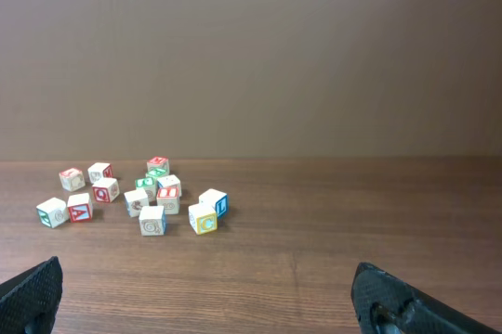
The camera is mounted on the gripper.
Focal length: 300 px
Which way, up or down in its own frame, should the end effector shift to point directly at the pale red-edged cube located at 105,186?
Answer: down
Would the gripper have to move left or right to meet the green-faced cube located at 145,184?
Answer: left
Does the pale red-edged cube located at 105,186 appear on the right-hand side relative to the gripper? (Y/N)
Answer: N
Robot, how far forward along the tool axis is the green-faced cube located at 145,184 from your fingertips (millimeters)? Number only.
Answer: 356
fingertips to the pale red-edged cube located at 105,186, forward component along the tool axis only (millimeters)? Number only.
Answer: 356
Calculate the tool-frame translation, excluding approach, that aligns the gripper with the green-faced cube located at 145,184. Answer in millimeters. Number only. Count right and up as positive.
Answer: [-102, -156]
